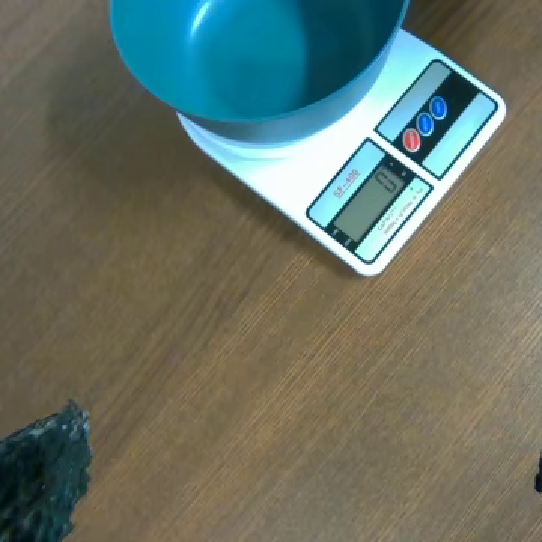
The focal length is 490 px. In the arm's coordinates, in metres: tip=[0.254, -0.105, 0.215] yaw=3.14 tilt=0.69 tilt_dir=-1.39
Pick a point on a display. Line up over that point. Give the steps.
Display: at (384, 185)
Where the gripper would land: (371, 402)
Gap right in the image ≈ 0.011 m
Gap up in the image ≈ 0.139 m
Image right, in the arm's axes = (cos(yaw), sin(yaw)) = (cos(3.14), sin(3.14)) = (-1.000, 0.002)
Image up, in the arm's axes = (-sin(yaw), cos(yaw)) = (-0.002, -1.000)
Move = gap right × image right + gap up × image up = 0.011 × (-1.000, 0.002) + 0.139 × (-0.002, -1.000) = (-0.011, -0.139) m
New position = tip + move = (0.254, -0.105) + (-0.011, -0.139) = (0.243, -0.244) m
Distance to move = √((-0.011)² + (-0.139)²) = 0.139 m
Already lined up (within 0.02 m)? 0.139 ≥ 0.02, so no
